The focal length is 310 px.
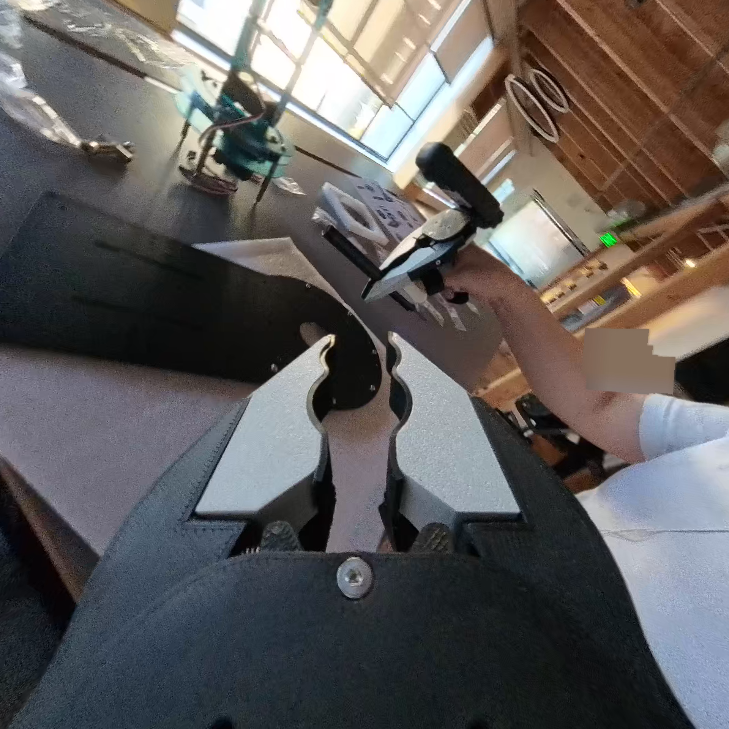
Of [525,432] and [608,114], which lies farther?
[608,114]

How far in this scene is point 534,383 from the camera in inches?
16.72

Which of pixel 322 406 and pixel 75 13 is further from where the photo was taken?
pixel 75 13

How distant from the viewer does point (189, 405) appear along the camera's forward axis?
0.619ft

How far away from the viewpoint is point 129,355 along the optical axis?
0.178m

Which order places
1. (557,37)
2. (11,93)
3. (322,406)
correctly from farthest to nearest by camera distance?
(557,37) → (11,93) → (322,406)

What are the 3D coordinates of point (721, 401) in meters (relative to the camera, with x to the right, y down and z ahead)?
(4.551, 0.466, 3.894)

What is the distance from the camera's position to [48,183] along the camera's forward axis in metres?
0.215

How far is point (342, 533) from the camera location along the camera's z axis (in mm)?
207

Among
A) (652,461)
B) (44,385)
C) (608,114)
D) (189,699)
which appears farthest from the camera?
(608,114)

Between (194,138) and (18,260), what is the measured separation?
307 mm

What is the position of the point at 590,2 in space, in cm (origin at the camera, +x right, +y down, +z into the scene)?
(264.6, -422.5, 357.3)

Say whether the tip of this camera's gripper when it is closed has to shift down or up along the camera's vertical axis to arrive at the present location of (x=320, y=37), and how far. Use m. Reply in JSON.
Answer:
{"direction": "up", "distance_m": 3.774}

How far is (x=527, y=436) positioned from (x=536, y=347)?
307.7 cm

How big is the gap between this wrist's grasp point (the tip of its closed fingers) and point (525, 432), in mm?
3333

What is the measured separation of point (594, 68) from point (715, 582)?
6.911 metres

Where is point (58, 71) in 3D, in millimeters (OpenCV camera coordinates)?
(-289, -277, 289)

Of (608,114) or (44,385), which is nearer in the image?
(44,385)

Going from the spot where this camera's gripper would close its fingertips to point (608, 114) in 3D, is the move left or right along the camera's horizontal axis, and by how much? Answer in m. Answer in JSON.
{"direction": "right", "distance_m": 3.945}

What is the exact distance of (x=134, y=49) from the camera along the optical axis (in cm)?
40.0

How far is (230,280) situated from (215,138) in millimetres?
162

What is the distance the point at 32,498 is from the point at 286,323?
19.2 centimetres

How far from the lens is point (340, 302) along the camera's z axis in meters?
0.361

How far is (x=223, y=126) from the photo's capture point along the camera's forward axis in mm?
287

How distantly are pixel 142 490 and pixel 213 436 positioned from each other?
0.107 metres

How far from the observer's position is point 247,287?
27.7 centimetres

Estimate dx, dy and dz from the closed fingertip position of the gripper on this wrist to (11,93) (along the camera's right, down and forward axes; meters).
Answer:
(-0.264, -0.189, 0.077)
